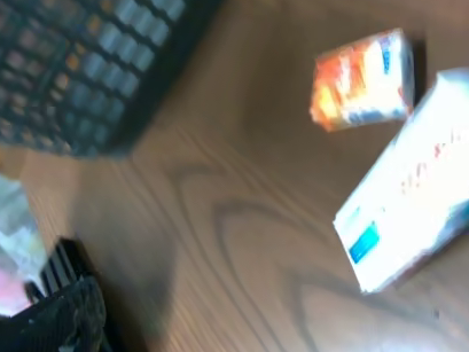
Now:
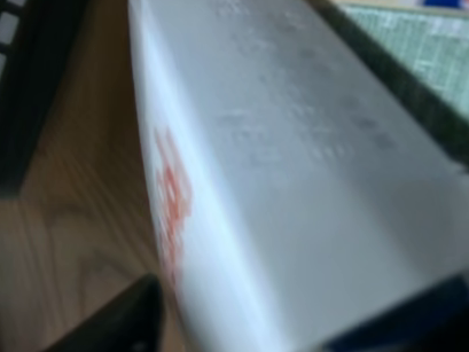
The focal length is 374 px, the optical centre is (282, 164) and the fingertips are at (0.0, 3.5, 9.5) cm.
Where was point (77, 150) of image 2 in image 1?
[206, 128]
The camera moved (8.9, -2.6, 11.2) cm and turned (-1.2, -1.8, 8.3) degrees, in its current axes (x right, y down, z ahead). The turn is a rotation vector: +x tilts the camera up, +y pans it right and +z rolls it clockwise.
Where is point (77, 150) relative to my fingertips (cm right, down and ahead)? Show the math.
Same point in image 1: (206, 128)
Lens distortion: small
Without the rotation = (206, 128) rotated by (1.2, 1.8, -8.3) degrees = (213, 131)
Shift in x = 213 - 77 = 136 px
Pixels from centre = 213 - 282 = -69 px
Depth = (focal length × move right - pixels from centre × move ahead) / shift = (374 × 8.9 - (-69) × 11.2) / 136 = (3328.6 - (-772.8)) / 136 = 4101.4 / 136 = 30.2 cm
Right of the camera ≈ -16.8 cm
Down from the camera ≈ -1.1 cm
Offset = (right, down, depth) - fingertips = (-16.8, -1.1, 30.2) - (0.0, 3.5, 9.5) = (-16.8, -4.6, 20.7) cm
Between the fingers? no
